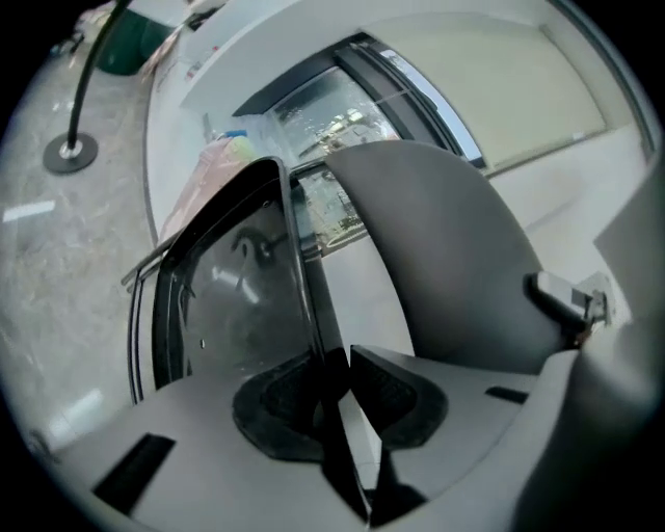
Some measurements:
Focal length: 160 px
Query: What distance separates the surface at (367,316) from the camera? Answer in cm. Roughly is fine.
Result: 28 cm
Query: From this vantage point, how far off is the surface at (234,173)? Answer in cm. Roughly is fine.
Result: 31 cm
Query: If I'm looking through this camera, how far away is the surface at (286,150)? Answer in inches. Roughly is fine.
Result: 23 in
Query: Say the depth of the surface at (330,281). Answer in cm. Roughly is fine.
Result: 28 cm
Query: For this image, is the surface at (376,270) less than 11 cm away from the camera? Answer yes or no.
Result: no
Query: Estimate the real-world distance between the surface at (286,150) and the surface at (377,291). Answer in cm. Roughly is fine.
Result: 70 cm
